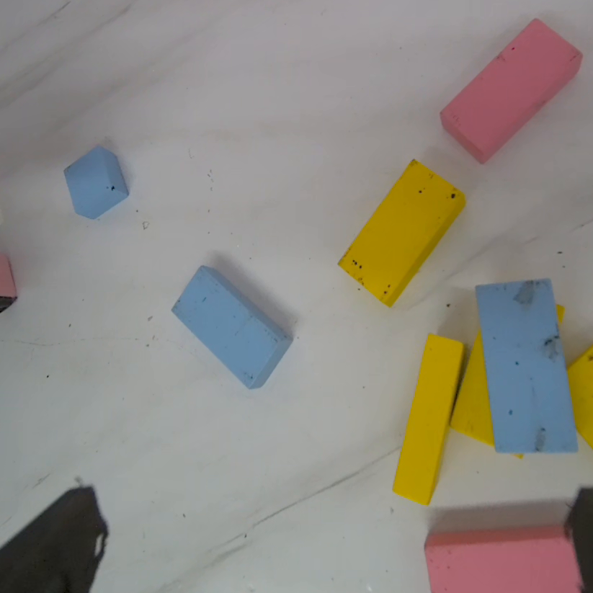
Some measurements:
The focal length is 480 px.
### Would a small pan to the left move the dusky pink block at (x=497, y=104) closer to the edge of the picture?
yes

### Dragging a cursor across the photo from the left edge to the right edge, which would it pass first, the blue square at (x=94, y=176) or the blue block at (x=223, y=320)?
the blue square

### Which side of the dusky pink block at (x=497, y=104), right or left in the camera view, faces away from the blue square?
right

